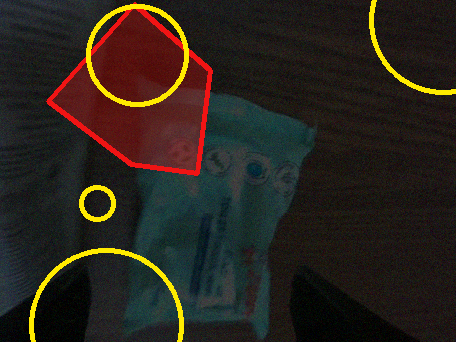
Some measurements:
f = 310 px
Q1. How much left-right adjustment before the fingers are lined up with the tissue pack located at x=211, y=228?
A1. It comes to 0.9 cm right.

